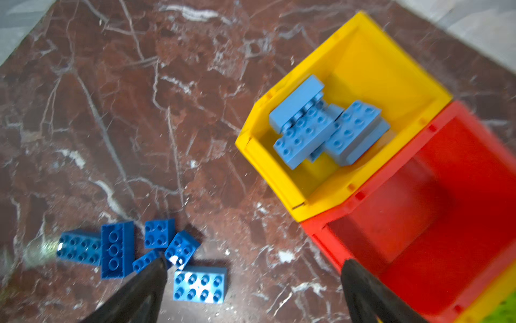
Prompt: How far does the yellow bin at (362,66) sit from the gripper fingertips? I need it in millimetres. Roughly is fine. Say it as you would aloud.
Response: Two hundred thirty-six millimetres

Prompt: How far forward must the end effector still travel before its fingertips draw even with the light blue brick at (312,129)? I need it in millimetres. Roughly is fine. Say it as you would aloud.
Response: One hundred twenty-nine millimetres

Prompt: What horizontal-and-vertical displacement aligns the gripper with the light blue brick at (312,129)? I need it in millimetres. Roughly is fine. Say it as you would aloud.
Response: Sixty-nine millimetres right, then twenty-eight millimetres up

Prompt: How far forward of the tool tip is the light blue lego at (199,283), along the tool axis? I need it in millimetres. Roughly is fine. Say it as you would aloud.
Response: Seventy-eight millimetres

Prompt: What is the up/down distance the TCP must travel in the tool frame to align with the light blue lego at (199,283)? I need it in millimetres. Roughly is fine. Say it as you would aloud.
Response: One hundred thirty-nine millimetres down

